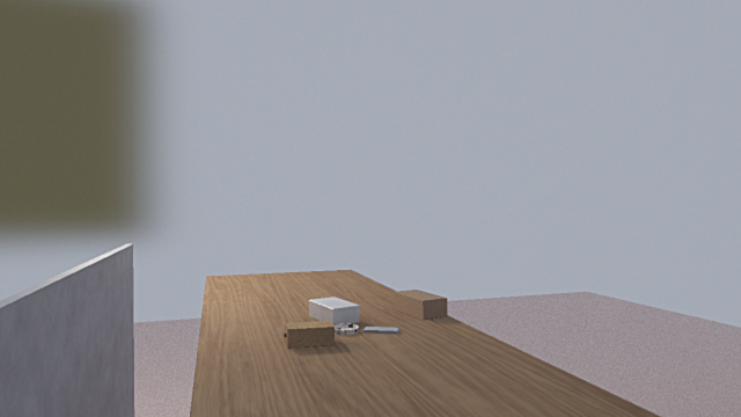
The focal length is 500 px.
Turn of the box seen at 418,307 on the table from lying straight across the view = 62 degrees
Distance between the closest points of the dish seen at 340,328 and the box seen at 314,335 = 3 cm
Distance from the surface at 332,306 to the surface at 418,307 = 19 cm
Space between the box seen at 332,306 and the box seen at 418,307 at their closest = 13 cm
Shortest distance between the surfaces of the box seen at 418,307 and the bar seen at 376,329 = 10 cm
